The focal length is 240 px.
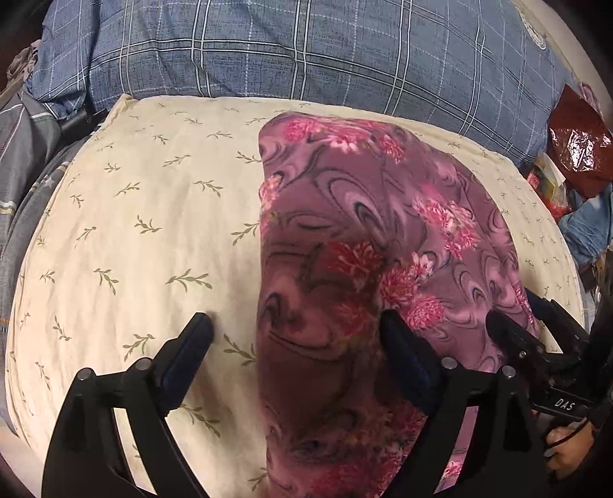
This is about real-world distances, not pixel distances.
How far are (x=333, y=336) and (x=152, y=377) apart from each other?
0.235ft

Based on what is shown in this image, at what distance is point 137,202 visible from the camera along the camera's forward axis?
0.452ft

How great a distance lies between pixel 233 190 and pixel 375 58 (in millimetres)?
253

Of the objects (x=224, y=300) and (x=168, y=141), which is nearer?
(x=224, y=300)

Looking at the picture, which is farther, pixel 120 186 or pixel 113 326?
pixel 120 186

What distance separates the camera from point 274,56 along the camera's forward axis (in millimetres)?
214

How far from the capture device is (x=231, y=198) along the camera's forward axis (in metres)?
0.155

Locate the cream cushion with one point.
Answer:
(145,214)

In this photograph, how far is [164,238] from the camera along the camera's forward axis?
0.423 ft

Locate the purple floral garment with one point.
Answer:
(367, 246)

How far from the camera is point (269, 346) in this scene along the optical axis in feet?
0.295

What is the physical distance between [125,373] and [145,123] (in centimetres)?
25.8

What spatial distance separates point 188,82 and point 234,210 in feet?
0.778

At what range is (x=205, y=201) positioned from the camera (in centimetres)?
14.9

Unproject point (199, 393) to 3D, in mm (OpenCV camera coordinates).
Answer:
(-49, 69, 93)

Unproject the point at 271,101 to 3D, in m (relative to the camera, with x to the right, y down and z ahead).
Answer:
(-0.035, -0.186, 0.245)

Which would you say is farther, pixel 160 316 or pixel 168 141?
pixel 168 141

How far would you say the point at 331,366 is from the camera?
0.287ft

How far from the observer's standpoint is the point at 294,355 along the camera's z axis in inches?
3.43
